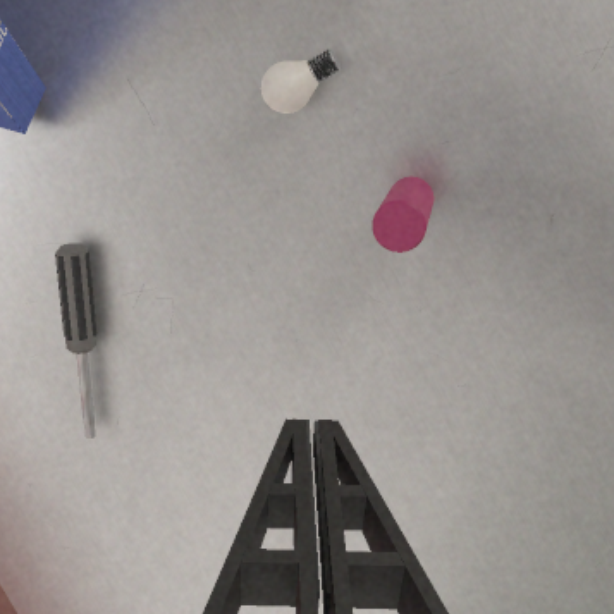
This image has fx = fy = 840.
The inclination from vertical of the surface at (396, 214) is 89°.
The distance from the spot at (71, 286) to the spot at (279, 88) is 18.0cm.
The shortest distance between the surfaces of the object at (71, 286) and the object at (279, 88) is 14.8cm.
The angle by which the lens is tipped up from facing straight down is 20°.
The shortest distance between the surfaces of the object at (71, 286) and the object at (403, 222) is 18.6cm.
